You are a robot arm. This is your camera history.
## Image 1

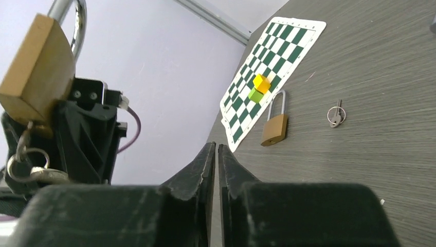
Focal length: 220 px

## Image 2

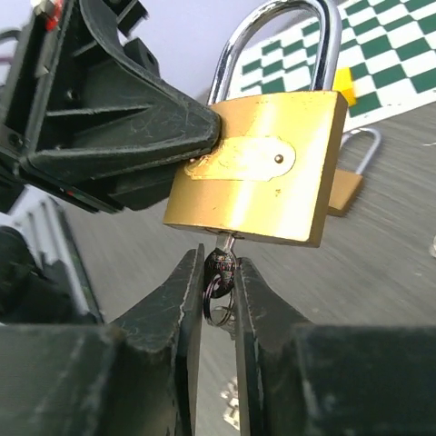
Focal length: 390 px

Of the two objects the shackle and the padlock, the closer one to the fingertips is the padlock.
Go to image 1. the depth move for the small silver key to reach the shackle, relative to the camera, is farther
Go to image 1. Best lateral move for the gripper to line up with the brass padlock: right.
